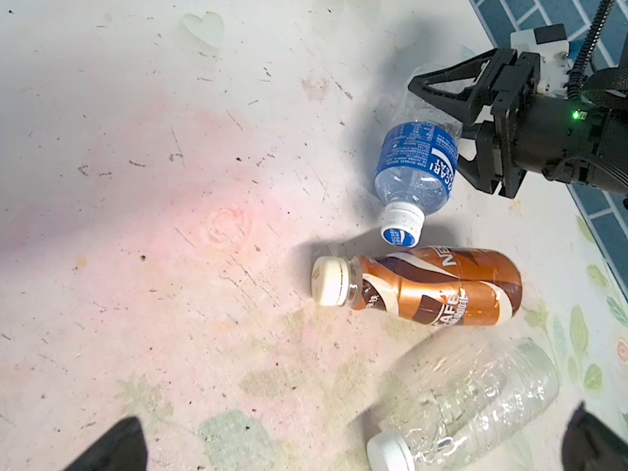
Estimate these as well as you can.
Question: Please estimate how far the blue-labelled bottle at pixel column 416, row 165 lies ahead of the gripper tips along its pointing axis. Report lengths in cm. Just the number.
Answer: 24.0

Question: What is the remaining forward travel for the fingers to reach the brown-and-cream-labelled plastic coffee bottle at pixel column 429, row 284? Report lengths in cm. Just the number.
Answer: 18.8

Question: What lateral offset separates the brown-and-cream-labelled plastic coffee bottle at pixel column 429, row 284 from the gripper's fingertips? Report lengths in cm.
Answer: 6.0 right

